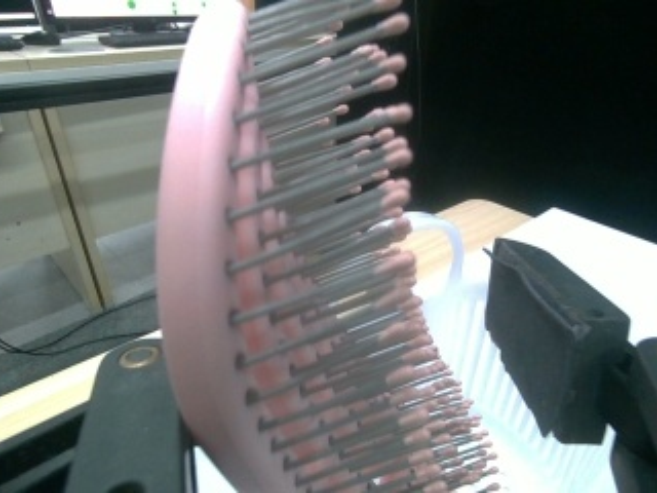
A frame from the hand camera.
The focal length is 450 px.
The range from the camera to the brush at (200, 255) is 5.5 centimeters.
The depth of the surface at (163, 465) is 5.4 centimeters.
Of the surface at (553, 103) and the surface at (462, 56), the lower depth value goes to the surface at (553, 103).
Comparing the surface at (580, 52) with the surface at (235, 253), the object at greater depth is the surface at (580, 52).
Relative to the camera, the surface at (510, 25) sits at a depth of 119.7 centimeters.
